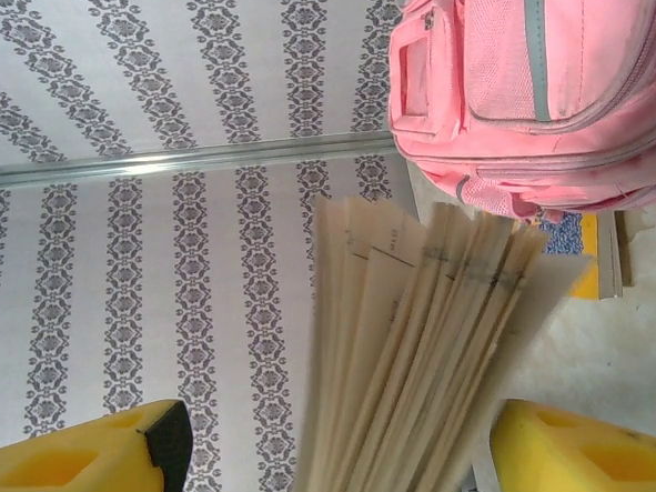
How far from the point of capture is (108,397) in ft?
2.60

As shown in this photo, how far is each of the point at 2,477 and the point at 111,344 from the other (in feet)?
2.81

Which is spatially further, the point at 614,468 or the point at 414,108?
the point at 414,108

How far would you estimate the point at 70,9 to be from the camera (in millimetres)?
607

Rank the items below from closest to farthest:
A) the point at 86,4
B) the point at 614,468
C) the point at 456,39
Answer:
the point at 614,468 < the point at 456,39 < the point at 86,4

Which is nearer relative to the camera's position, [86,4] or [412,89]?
[412,89]

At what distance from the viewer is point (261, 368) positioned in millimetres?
835

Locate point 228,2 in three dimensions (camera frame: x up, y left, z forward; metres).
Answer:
(0.356, 0.146, 0.638)

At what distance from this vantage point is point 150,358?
2.697 ft

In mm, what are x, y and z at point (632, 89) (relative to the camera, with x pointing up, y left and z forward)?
(81, -157, 218)

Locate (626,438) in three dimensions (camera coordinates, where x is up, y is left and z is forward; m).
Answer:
(-0.032, -0.050, 0.070)

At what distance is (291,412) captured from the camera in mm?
810

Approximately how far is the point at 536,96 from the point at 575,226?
0.16 meters

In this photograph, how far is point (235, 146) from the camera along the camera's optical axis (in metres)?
0.96

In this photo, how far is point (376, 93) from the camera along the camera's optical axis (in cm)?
88.0

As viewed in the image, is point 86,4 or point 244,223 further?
point 244,223

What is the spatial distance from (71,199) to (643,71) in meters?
0.99

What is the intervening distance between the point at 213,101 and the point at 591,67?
0.72m

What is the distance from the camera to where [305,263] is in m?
0.92

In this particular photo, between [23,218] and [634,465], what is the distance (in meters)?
1.07

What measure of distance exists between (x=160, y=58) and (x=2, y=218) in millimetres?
502

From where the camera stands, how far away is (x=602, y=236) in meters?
0.34

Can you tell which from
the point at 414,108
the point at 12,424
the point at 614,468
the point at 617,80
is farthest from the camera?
the point at 12,424
